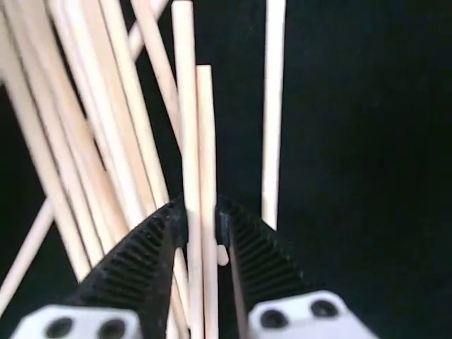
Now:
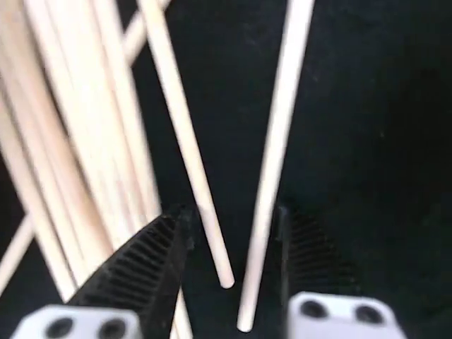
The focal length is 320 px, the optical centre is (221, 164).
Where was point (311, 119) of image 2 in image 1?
[301, 98]
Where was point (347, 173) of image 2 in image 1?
[337, 147]
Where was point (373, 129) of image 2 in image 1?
[355, 105]
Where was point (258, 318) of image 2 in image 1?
hidden
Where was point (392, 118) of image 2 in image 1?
[370, 94]
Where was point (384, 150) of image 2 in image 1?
[367, 124]
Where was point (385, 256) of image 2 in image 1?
[379, 227]
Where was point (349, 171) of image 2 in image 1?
[339, 145]
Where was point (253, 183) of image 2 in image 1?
[254, 162]
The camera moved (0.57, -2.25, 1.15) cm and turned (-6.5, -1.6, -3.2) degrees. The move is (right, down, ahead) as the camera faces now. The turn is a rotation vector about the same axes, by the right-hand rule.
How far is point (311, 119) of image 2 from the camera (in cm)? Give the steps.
Same point in image 1: (301, 98)
Lens distortion: small
With the camera's turn undone = (301, 98) rotated by (6.5, 1.6, 3.2) degrees = (318, 63)
Shift in y = 63 − 119 = -56 px
Pixels from centre = 63 − 164 = -101 px
Depth = (focal length × move down − pixels from centre × move ahead) ÷ shift = (320 × (-2.25) − (-101) × 1.15) ÷ (-56) = (-720 − (-116.15)) ÷ (-56) = -603.85 ÷ (-56) = 10.8 cm
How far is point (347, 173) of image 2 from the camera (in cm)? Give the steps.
Same point in image 1: (337, 147)
Lens distortion: small
With the camera's turn undone = (337, 147) rotated by (6.5, 1.6, 3.2) degrees = (350, 117)
Shift in y = 117 − 173 = -56 px
Pixels from centre = 117 − 164 = -47 px
Depth = (focal length × move down − pixels from centre × move ahead) ÷ shift = (320 × (-2.25) − (-47) × 1.15) ÷ (-56) = (-720 − (-54.05)) ÷ (-56) = -665.95 ÷ (-56) = 11.9 cm
